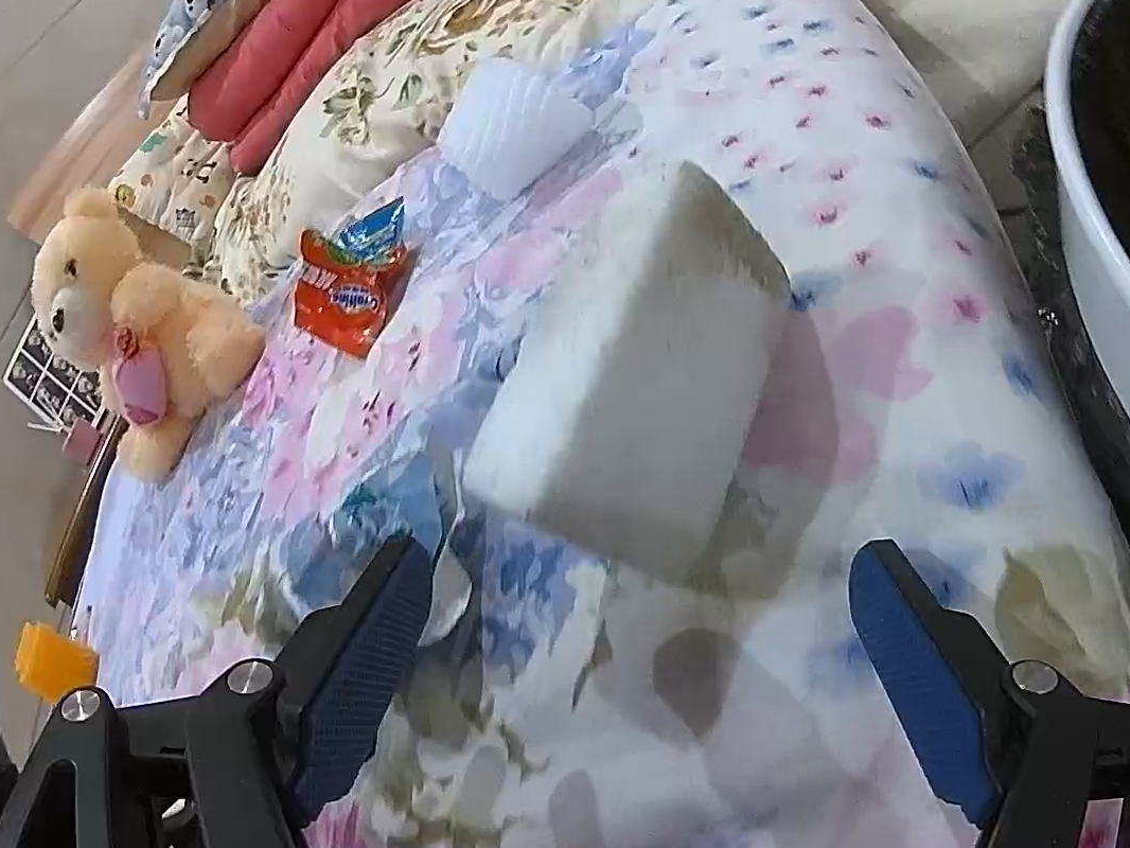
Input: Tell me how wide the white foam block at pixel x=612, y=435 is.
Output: 5.2 centimeters
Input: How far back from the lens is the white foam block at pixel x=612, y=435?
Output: 11.6 centimeters
